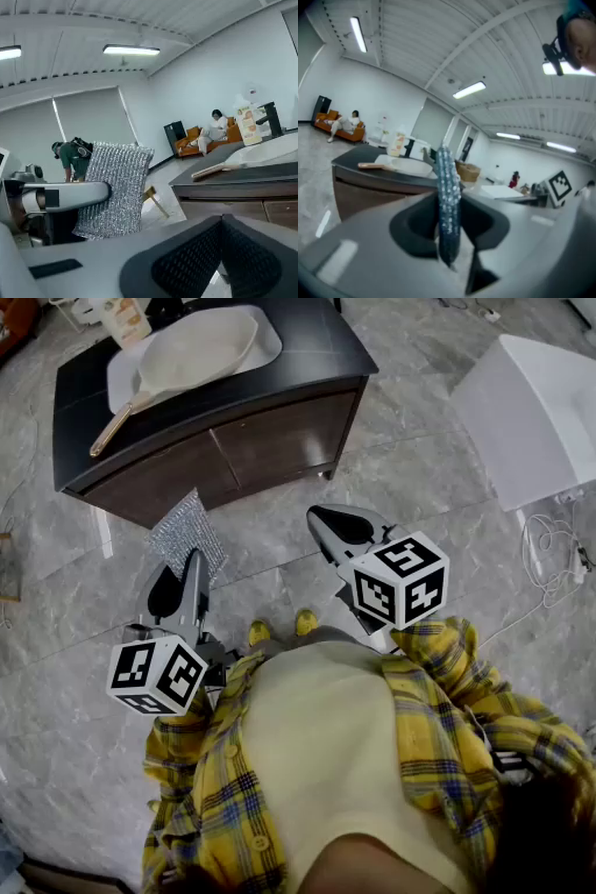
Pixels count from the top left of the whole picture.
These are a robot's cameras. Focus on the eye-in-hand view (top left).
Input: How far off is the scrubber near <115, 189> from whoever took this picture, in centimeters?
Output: 22.3 cm.
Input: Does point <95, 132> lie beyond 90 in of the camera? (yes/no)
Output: Yes.
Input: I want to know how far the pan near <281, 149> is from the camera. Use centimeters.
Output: 53.1 cm.
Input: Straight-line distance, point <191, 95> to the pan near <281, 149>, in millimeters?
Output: 3561 mm.
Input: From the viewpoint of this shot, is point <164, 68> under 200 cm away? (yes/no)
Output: No.
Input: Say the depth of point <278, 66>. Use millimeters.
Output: 2053 mm.
